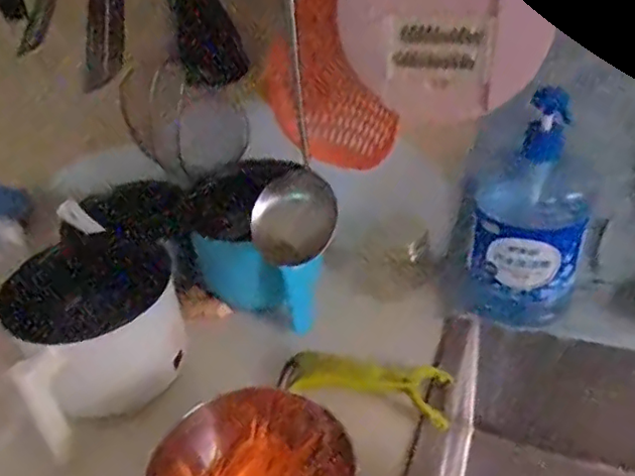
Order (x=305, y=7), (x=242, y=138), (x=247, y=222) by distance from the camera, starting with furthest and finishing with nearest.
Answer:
1. (x=247, y=222)
2. (x=242, y=138)
3. (x=305, y=7)

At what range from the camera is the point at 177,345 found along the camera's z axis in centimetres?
65.1

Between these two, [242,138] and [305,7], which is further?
[242,138]

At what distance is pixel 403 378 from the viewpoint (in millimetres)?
609

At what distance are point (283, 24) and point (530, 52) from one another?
24.7cm

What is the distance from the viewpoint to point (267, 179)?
0.629m

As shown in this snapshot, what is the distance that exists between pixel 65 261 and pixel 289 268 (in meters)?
0.237

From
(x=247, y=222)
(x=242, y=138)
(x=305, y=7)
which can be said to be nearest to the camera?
(x=305, y=7)

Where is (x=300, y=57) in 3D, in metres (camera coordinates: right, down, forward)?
(-0.015, -0.164, 0.560)

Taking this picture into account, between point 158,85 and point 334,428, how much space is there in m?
0.317

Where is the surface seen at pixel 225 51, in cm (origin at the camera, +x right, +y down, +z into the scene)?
(-7.6, -15.4, 51.0)

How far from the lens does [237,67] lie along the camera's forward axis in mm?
529

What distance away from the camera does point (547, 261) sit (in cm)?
63.2

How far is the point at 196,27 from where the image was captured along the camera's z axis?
18.57 inches

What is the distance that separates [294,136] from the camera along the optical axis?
0.612 meters

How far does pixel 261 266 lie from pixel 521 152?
11.84 inches

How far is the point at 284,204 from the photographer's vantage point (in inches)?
25.69

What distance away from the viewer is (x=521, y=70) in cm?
60.7

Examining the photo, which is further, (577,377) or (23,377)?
(577,377)

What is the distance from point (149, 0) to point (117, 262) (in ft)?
1.045

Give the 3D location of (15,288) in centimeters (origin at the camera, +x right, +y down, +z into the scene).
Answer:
(-30.9, 5.2, 63.0)

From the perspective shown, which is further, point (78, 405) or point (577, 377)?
point (577, 377)

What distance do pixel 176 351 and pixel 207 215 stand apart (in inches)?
5.93
